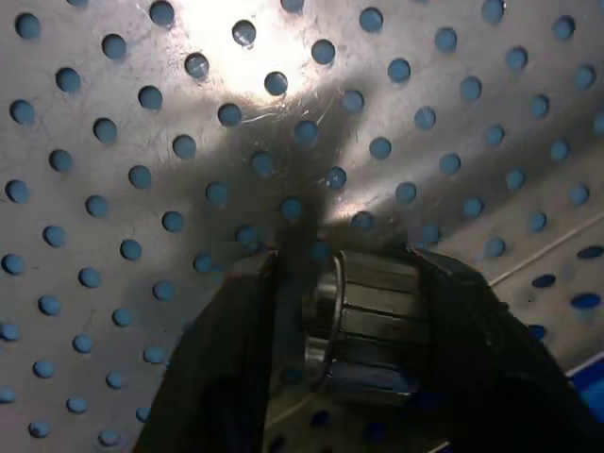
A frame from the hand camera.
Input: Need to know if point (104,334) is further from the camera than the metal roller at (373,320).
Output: yes
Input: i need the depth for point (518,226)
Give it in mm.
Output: 106
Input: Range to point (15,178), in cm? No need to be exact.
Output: 10
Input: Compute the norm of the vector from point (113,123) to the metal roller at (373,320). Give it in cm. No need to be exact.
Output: 8
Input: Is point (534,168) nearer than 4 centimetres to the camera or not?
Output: no
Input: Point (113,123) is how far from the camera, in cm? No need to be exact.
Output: 10
